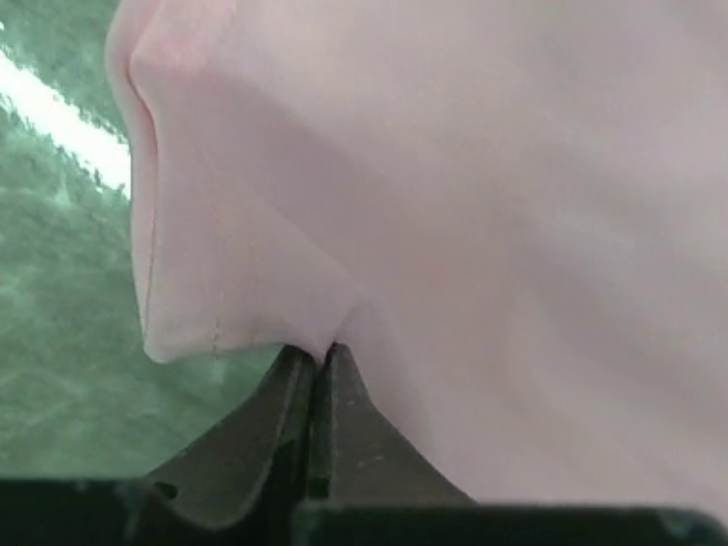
Need depth of the surface at column 133, row 436 from the camera.
22 centimetres.
Compute the depth of the surface at column 67, row 425 in camera coordinates.
21 centimetres.
Of the surface at column 484, row 412 and the surface at column 304, row 109, which has the smaller depth?
The surface at column 304, row 109.
Where along the depth axis is the surface at column 721, row 236, counting from the camera?
21 centimetres.
What distance is the surface at column 495, row 76 from the camera at?
19 centimetres.
